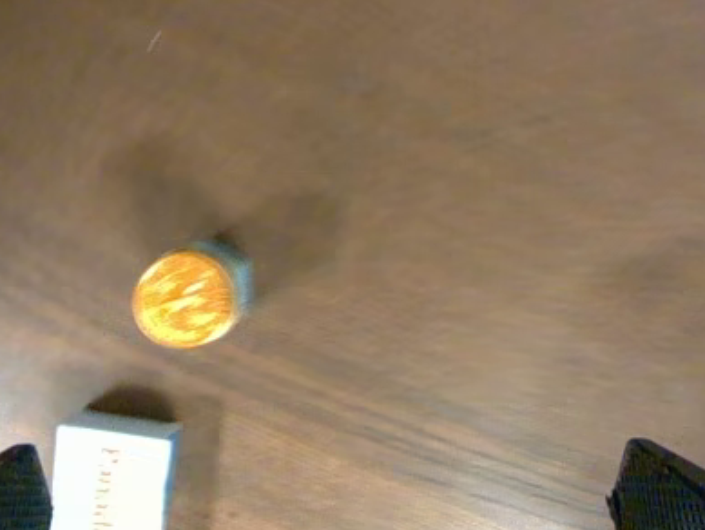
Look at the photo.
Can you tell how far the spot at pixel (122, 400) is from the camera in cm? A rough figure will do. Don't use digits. twenty-nine centimetres
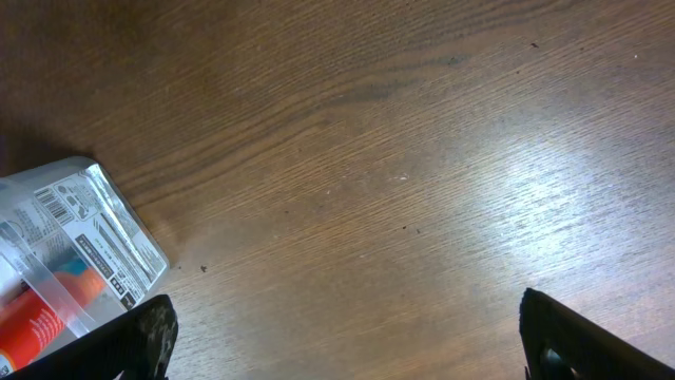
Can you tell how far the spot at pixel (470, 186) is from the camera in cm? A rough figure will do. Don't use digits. twenty-five centimetres
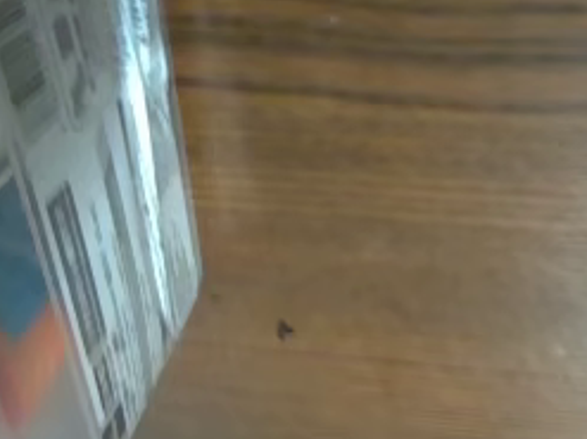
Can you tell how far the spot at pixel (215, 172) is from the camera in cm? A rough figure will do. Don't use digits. eighteen centimetres
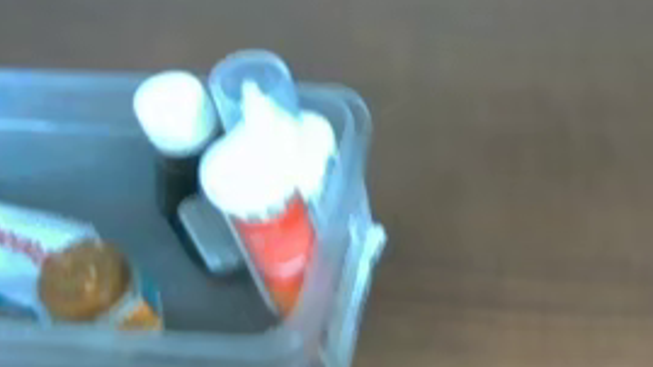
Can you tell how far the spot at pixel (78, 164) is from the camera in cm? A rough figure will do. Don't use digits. forty-five centimetres
